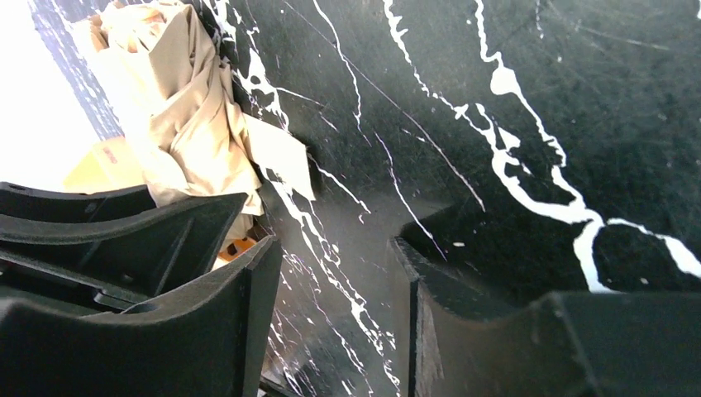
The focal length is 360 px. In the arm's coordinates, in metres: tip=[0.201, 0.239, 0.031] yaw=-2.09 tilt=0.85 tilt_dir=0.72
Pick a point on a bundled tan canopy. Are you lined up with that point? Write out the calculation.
Bundled tan canopy: at (145, 41)
Going straight down, the gripper lands at: (366, 223)
Offset right in the image: about -0.098 m
Offset up in the image: about 0.067 m
Image right, in the arm's axes = (cos(yaw), sin(yaw)) = (cos(-2.09), sin(-2.09)) = (-0.496, -0.868)
Image up, in the arm's axes = (-sin(yaw), cos(yaw)) = (0.868, -0.496)
Move = offset right * image right + offset up * image up = -0.098 * (-0.496, -0.868) + 0.067 * (0.868, -0.496) = (0.107, 0.052) m
New position = tip + move = (0.201, 0.239) + (0.107, 0.052) = (0.308, 0.291) m
Distance to move = sqrt(0.107^2 + 0.052^2) = 0.119 m
Lined up (within 0.02 m)? 0.119 >= 0.02, so no
